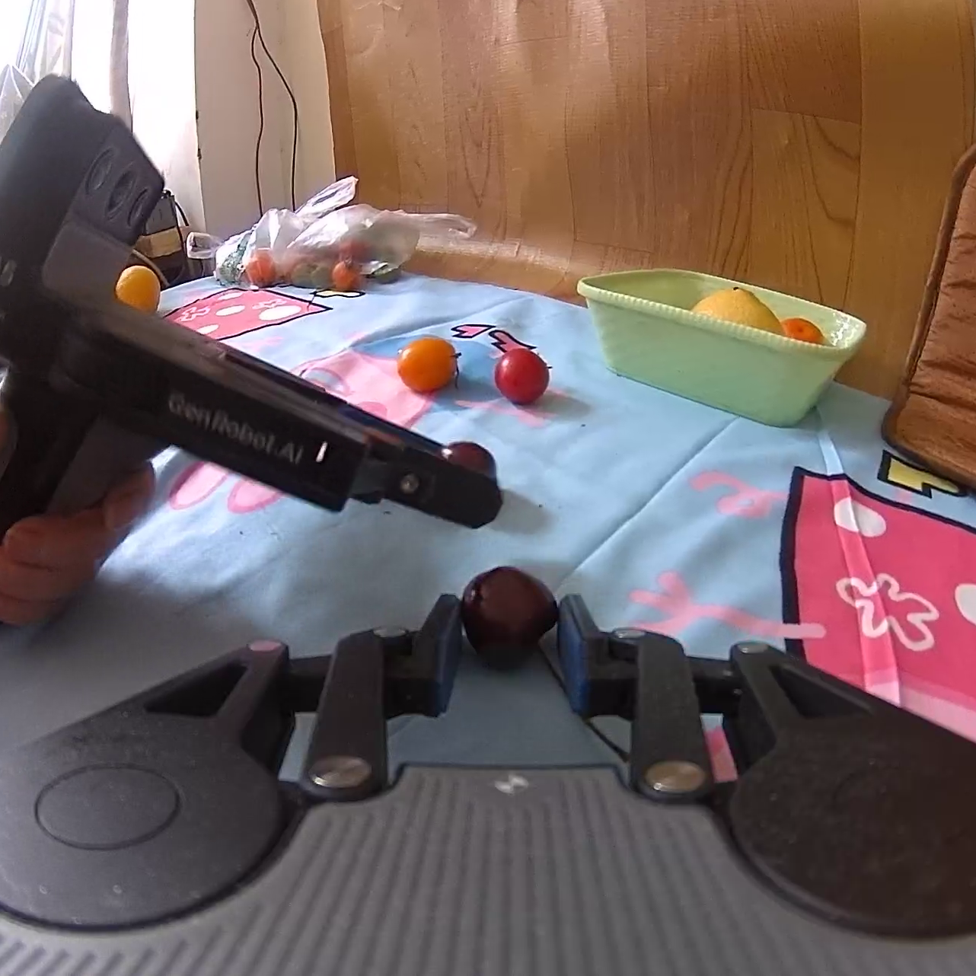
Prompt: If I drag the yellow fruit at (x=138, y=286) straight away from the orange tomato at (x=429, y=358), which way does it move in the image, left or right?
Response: Left.

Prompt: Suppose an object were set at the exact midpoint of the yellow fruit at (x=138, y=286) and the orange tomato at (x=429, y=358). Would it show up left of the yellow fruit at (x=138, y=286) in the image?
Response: No.

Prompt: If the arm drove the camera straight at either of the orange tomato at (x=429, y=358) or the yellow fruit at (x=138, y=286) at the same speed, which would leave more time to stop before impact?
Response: The yellow fruit.

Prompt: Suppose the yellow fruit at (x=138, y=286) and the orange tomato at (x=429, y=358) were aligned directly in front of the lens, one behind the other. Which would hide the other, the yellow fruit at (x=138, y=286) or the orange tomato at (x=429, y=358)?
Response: The orange tomato.

